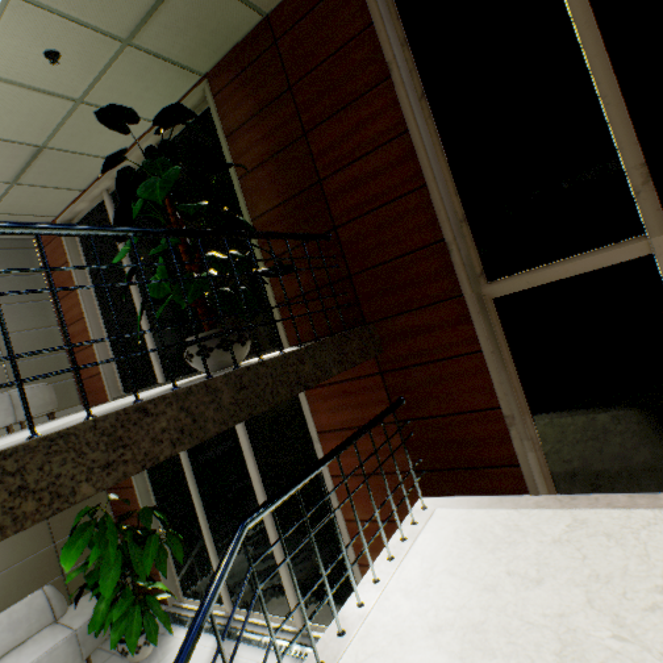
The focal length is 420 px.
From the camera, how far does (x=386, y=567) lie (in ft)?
10.6

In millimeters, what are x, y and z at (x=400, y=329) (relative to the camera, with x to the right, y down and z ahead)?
(636, -27, 4012)

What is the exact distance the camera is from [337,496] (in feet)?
15.5

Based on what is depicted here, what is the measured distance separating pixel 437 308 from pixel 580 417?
4.62ft

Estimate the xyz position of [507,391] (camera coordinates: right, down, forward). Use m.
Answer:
(1.45, 0.49, 3.64)

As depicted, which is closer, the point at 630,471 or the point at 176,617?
the point at 630,471

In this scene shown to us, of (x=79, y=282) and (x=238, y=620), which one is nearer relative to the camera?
(x=238, y=620)

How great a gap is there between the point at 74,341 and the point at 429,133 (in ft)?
22.1

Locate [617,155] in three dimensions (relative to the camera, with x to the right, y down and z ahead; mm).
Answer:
(2036, -1265, 3130)

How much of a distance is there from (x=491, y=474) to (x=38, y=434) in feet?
11.3

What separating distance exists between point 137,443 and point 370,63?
3651 millimetres

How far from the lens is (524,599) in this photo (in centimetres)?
256

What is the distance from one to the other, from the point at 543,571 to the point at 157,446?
2.45 meters

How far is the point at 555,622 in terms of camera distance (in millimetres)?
2337

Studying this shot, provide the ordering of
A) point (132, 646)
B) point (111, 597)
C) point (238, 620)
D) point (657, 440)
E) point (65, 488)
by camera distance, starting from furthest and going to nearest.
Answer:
point (238, 620) > point (111, 597) > point (132, 646) > point (657, 440) > point (65, 488)

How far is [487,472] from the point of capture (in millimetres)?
3830

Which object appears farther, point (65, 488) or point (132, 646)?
point (132, 646)

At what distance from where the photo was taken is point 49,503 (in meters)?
1.56

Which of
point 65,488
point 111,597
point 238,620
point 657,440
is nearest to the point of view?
point 65,488

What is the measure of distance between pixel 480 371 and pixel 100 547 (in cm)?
503

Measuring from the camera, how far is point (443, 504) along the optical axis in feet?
12.9

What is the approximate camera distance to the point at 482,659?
2.23m

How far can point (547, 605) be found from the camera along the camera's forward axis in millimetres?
2463
